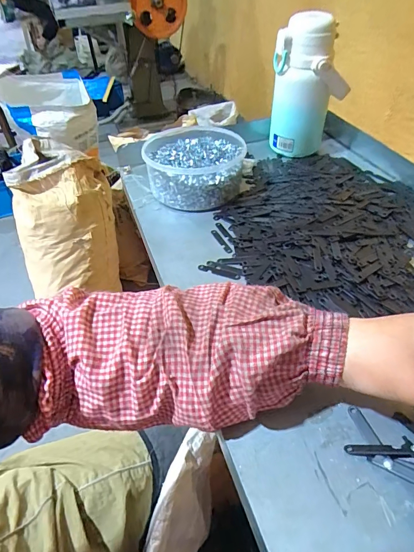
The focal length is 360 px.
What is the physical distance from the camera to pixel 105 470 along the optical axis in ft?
1.642

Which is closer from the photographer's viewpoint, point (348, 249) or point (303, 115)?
point (348, 249)

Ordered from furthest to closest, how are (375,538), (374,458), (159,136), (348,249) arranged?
(159,136)
(348,249)
(374,458)
(375,538)

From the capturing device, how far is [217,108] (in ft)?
7.470

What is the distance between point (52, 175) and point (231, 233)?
0.843 metres

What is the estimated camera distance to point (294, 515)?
0.250 metres

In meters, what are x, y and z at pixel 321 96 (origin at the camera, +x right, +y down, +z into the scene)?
(0.184, -0.289, 0.586)

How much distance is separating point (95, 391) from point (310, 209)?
361 mm

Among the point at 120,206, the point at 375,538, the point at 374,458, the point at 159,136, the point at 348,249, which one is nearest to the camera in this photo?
the point at 375,538

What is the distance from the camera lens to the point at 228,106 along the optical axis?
7.396 feet

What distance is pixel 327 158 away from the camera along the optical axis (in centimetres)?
63.0

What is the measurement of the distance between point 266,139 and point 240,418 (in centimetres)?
55.1

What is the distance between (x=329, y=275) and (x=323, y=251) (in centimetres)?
3.8

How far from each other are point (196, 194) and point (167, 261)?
11.6cm

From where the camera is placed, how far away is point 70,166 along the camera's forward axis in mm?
1107

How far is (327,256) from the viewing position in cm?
42.1

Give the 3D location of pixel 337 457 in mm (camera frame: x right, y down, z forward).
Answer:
(99, 138, 275)

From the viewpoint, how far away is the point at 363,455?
273 millimetres

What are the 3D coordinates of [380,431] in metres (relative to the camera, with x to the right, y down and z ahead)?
(0.138, 0.123, 0.287)

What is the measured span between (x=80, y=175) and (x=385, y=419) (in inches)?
43.24

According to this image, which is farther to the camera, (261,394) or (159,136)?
(159,136)

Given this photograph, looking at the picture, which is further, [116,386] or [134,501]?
[134,501]

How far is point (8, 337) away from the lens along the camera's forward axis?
9.99 inches
